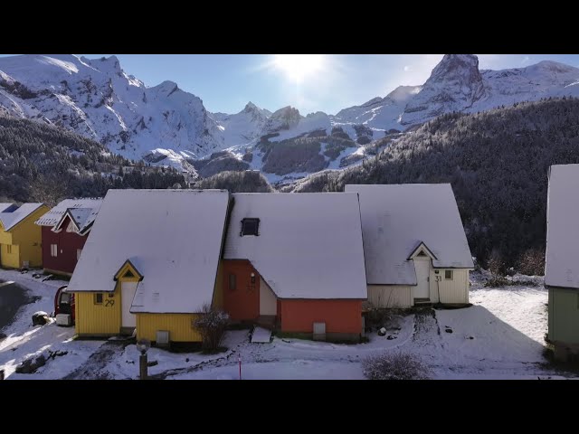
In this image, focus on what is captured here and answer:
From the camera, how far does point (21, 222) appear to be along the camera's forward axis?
34406mm

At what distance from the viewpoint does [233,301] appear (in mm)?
19516

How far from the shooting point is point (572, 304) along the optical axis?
1477 cm

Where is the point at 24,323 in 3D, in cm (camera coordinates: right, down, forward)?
(-1411, 567, 2067)

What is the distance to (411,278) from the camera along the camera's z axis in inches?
829

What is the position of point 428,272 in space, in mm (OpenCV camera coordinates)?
(7831, 3137, 21859)

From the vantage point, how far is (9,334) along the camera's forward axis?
19281mm

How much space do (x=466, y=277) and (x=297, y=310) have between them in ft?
34.1

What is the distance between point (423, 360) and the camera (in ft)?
50.5

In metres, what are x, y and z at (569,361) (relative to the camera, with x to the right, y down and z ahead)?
(10.70, 5.52, 14.82)

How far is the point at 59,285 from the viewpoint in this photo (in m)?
28.7

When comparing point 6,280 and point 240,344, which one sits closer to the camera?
point 240,344

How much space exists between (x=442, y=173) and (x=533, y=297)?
61072 millimetres

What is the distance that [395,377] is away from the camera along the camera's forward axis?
12.9 metres

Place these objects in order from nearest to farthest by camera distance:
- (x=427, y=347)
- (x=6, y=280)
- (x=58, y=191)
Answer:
(x=427, y=347) < (x=6, y=280) < (x=58, y=191)

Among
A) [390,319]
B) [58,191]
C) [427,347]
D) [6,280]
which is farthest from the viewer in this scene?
[58,191]

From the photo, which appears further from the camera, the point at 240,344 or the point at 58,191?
the point at 58,191

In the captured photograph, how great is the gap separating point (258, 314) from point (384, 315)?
646cm

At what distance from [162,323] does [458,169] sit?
249 feet

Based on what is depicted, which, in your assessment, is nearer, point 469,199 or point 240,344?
point 240,344

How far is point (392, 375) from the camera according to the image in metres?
12.8

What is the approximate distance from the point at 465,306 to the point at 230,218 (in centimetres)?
1392

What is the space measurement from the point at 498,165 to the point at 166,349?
79.5 m
